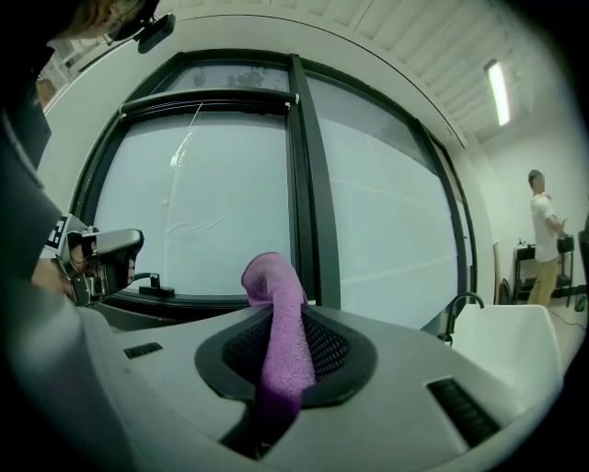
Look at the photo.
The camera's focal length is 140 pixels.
distance camera pixel (418,204)
Report lengths in cm.
67 centimeters
Work out how far pixel (206,292) is from the camera's viewpoint. Report lengths in cm.
35 centimeters
How far back from the lens is pixel (408,177)? Report lengths in cm.
69 centimeters
Determine whether pixel (418,283) or pixel (211,129) is closer to the camera.
pixel (211,129)
Is pixel (328,256) less than 50 centimeters out from the lens? Reply YES or NO.
YES
At what distance from the camera does pixel (397,208) appear? Report lengths in cm.
59 centimeters
